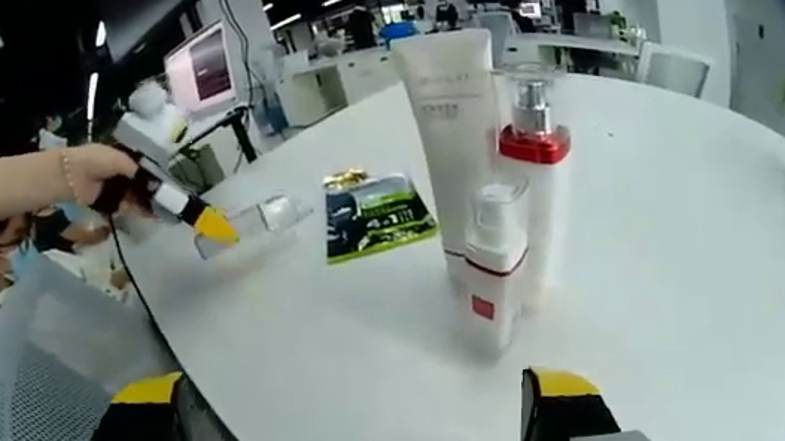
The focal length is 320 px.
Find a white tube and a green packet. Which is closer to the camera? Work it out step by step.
White tube: at (443, 67), depth ≈ 15.8 cm
Green packet: at (380, 215), depth ≈ 36.3 cm
Compare the depths: 15.8 < 36.3
Closer to the camera: white tube
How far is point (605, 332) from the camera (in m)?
0.167
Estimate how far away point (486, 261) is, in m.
0.145
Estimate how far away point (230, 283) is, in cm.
34.7
